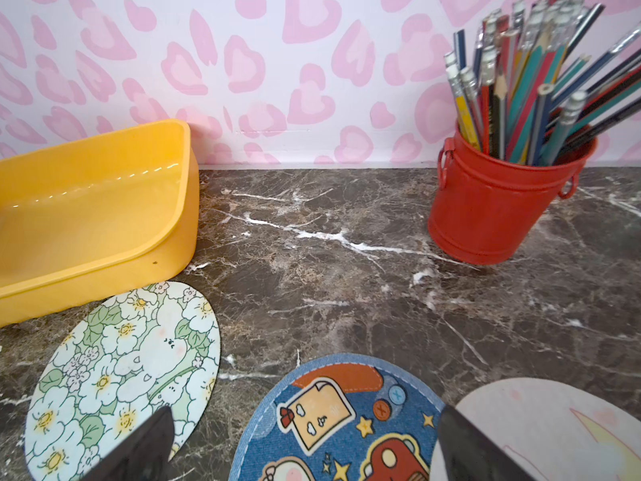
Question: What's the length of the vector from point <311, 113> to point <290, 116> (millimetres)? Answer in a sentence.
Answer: I'd say 32 mm.

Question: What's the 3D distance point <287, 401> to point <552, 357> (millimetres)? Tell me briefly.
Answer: About 223 mm, straight-line.

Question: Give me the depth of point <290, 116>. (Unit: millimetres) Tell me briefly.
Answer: About 395 mm.

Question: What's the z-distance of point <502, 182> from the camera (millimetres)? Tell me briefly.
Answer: Roughly 221 mm from the viewpoint.

